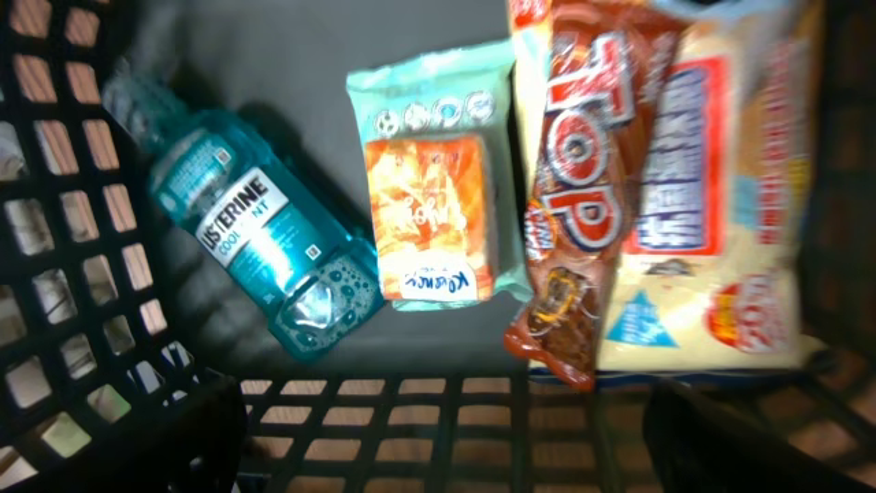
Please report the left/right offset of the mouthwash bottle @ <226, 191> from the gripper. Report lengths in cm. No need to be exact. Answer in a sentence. To line the gripper up with the mouthwash bottle @ <226, 191>, it needs to move 11 centimeters left.
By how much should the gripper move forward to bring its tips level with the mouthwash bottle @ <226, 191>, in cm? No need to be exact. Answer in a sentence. The forward offset of the mouthwash bottle @ <226, 191> from the gripper's fingertips along the gripper's axis is 14 centimeters.
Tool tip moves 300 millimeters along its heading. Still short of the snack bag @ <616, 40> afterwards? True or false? false
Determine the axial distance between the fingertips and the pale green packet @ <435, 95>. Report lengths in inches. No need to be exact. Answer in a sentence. In the gripper's forward direction, the gap from the tips to the pale green packet @ <435, 95> measures 6 inches.
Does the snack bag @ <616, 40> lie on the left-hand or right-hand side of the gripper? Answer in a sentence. Aligning the TCP with the snack bag @ <616, 40> requires a shift to the right.
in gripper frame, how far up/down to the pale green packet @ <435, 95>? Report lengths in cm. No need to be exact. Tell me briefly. You'd move 4 centimeters up.
